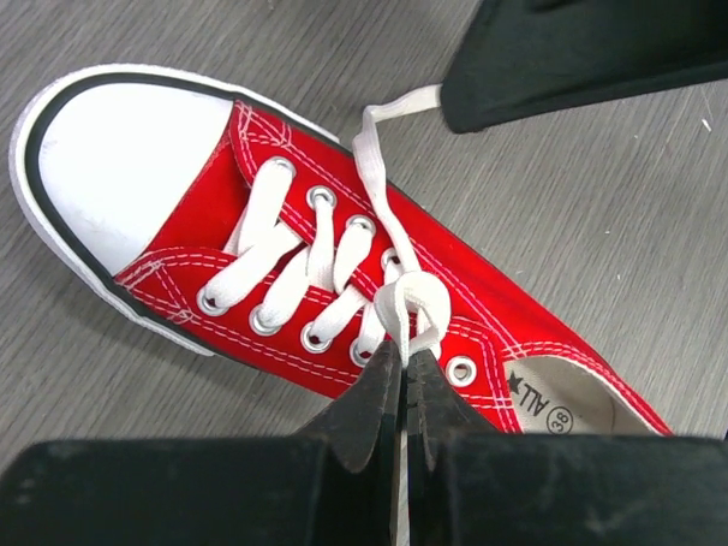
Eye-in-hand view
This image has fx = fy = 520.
<question>Is the gripper's right side, from the camera's view, the side facing the white toe cap at (132, 135)?
(A) no
(B) yes</question>
<answer>A</answer>
<question>If the robot's rightward approach in the camera view was meant to end in line with the white toe cap at (132, 135), which error did it make, overshot or stopped short?
(A) overshot
(B) stopped short</question>
<answer>A</answer>
